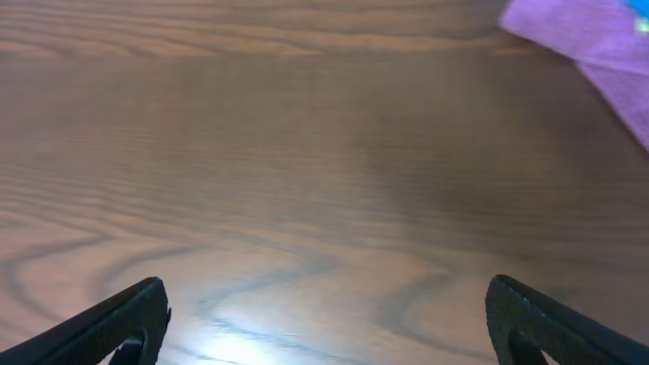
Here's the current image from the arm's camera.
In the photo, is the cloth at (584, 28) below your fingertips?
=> no
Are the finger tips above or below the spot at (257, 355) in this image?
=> above
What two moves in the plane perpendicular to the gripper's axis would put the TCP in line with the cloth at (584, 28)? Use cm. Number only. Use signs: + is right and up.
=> (+18.8, +7.4)
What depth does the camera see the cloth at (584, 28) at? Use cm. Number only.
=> 23.5
